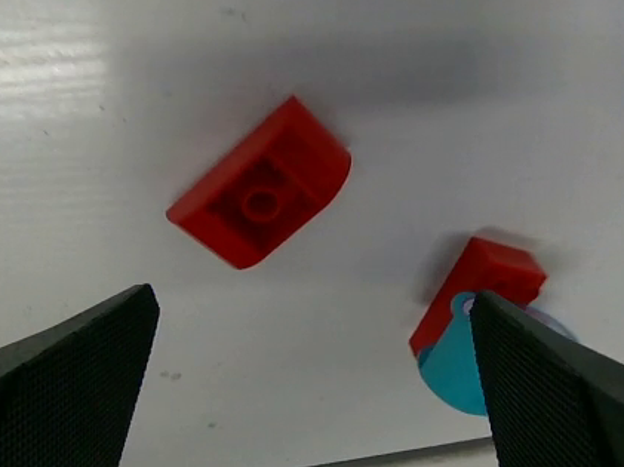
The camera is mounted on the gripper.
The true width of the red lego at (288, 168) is 0.036 meters.
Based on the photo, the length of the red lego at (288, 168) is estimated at 0.058 meters.
